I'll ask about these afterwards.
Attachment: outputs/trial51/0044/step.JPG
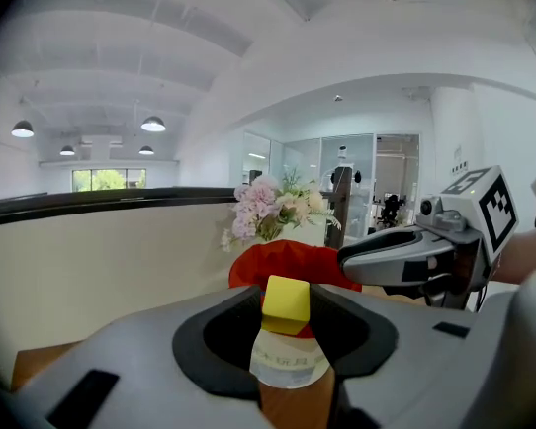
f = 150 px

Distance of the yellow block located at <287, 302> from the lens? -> ~0.10 m.
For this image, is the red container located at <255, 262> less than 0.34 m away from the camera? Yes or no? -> Yes.
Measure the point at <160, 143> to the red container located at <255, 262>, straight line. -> ~5.74 m.
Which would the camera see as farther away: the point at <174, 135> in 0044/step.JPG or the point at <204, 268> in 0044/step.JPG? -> The point at <174, 135> in 0044/step.JPG.
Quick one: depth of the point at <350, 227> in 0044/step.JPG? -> ~3.21 m.
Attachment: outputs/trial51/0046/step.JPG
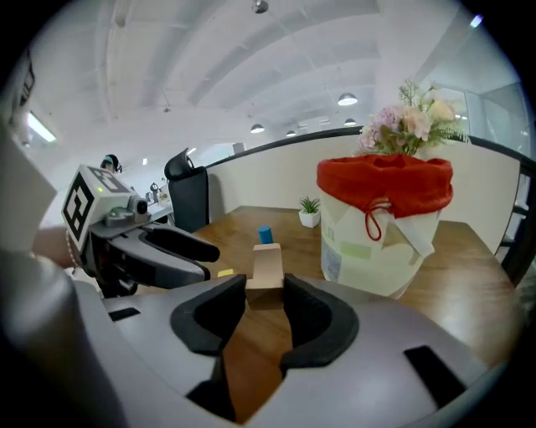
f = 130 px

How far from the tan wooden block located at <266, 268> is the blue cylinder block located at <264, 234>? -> ~0.18 m.
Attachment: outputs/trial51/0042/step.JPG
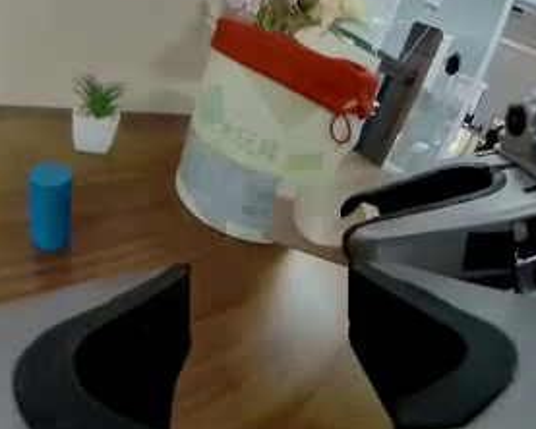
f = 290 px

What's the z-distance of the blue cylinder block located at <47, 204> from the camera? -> ~0.18 m.
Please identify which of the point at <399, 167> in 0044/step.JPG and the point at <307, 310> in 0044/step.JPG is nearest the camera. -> The point at <307, 310> in 0044/step.JPG.
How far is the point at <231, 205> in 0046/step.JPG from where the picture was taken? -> ~0.78 m.
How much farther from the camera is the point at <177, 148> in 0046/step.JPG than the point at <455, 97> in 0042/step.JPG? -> 0.62 m.
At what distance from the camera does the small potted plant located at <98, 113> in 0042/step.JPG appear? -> ~0.30 m.
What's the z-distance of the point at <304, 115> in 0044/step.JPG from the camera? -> ~3.23 m.
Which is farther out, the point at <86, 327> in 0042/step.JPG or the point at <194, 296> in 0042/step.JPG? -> The point at <194, 296> in 0042/step.JPG.
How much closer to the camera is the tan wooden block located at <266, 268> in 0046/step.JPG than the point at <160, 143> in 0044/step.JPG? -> 4.01 m.
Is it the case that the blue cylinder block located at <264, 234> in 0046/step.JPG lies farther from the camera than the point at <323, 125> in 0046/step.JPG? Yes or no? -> No.
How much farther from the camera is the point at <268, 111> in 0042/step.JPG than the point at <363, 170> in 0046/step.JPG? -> 0.14 m.
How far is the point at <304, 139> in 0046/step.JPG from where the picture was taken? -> ~0.40 m.
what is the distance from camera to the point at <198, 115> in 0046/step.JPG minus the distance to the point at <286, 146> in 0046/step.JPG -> ~2.84 m.
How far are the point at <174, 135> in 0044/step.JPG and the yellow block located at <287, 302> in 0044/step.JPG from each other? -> ~6.00 m.
